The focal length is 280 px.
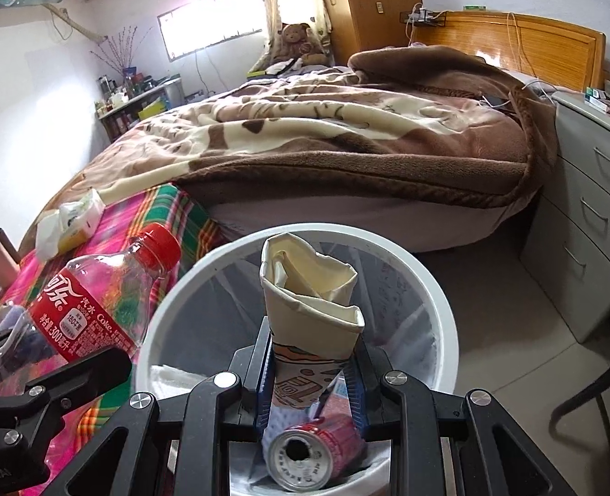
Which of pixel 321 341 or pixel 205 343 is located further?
pixel 205 343

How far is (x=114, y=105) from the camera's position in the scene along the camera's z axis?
1818mm

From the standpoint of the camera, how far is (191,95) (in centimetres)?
222.5

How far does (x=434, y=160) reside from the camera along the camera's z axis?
470 mm

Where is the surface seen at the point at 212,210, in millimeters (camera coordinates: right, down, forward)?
(-173, -70, 507)

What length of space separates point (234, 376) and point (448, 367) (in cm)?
12.9

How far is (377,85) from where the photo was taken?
0.899 m

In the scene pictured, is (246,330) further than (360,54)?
No

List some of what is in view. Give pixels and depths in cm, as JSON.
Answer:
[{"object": "red drink can", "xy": [312, 452], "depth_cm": 14.6}, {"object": "white trash bin", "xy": [440, 314], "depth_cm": 17.0}, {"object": "crushed paper cup", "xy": [312, 300], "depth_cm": 8.2}]

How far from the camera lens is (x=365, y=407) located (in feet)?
0.226

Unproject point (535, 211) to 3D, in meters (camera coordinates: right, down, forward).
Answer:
(0.675, -0.112, 0.621)

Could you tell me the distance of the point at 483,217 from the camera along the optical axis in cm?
51.6

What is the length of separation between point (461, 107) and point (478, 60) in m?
0.269

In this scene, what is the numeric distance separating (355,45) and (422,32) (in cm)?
49.3

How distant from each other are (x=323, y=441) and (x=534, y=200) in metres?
0.861

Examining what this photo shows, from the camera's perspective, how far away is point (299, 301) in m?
0.080

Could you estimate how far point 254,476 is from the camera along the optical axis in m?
0.151

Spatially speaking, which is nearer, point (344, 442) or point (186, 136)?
point (344, 442)
